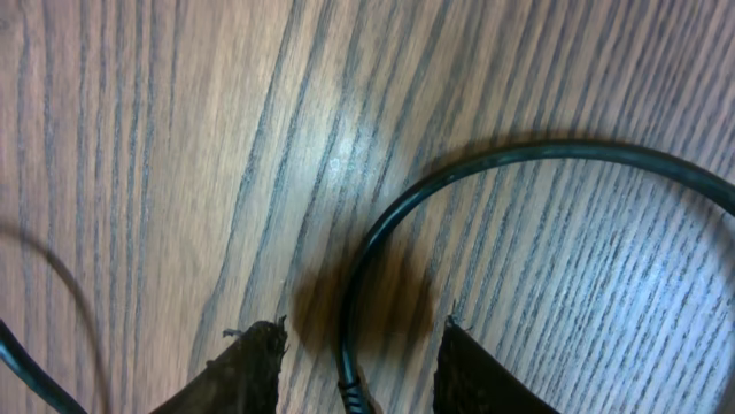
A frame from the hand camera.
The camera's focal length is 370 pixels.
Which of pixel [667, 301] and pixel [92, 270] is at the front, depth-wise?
pixel [667, 301]
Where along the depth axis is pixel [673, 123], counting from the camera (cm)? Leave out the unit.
8.6
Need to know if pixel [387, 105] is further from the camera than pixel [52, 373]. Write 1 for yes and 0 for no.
0
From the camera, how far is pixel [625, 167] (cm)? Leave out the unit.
8.9
